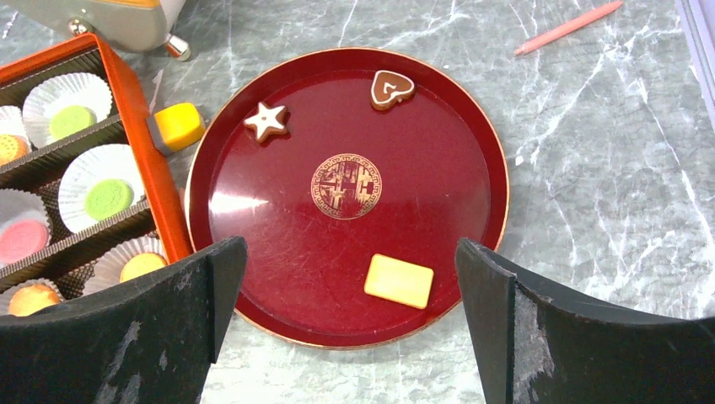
### After applying np.flipud to the image, which would appear lower, the star at column 264, row 122 or the yellow rectangle at column 398, row 282?
[1] the yellow rectangle [2] the star
[2] the star

### If y increases upward from the bottom of the image, is the y of the yellow rectangle at column 398, row 282 minus the y of the star at column 264, row 122 negative or positive?
[1] negative [2] positive
[1] negative

### If a vertical line swept across the image from left to right, which would it hit last: the star at column 264, row 122 or the yellow rectangle at column 398, row 282?
[1] the yellow rectangle [2] the star
[1] the yellow rectangle

### From the camera's spot, on which side of the yellow rectangle at column 398, row 282 should I tell someone to look for the star at column 264, row 122, right or left?
[1] right [2] left
[2] left

